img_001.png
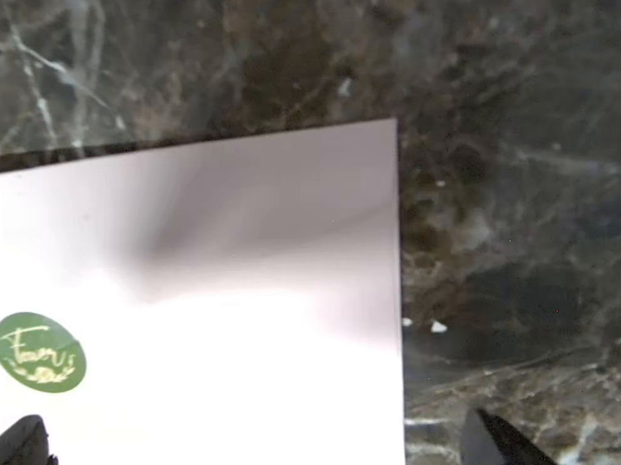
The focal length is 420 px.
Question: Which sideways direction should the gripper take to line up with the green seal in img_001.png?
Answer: Left.

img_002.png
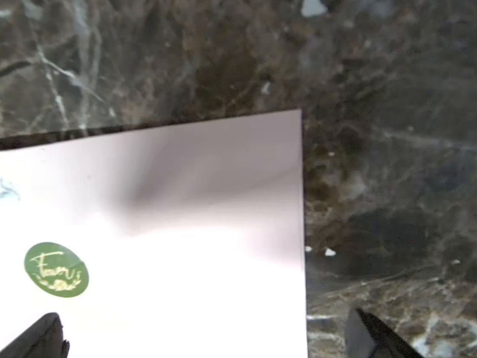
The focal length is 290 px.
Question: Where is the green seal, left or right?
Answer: Left.

